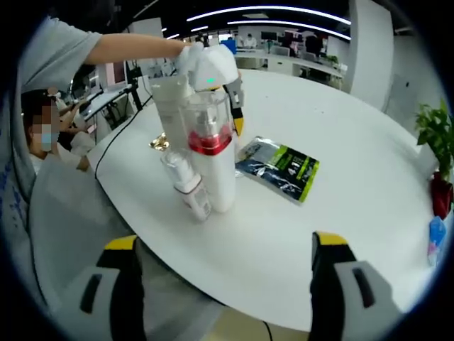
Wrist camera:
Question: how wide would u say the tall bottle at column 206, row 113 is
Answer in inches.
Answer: about 1.7 inches

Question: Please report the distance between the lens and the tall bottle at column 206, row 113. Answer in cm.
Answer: about 11.7 centimetres

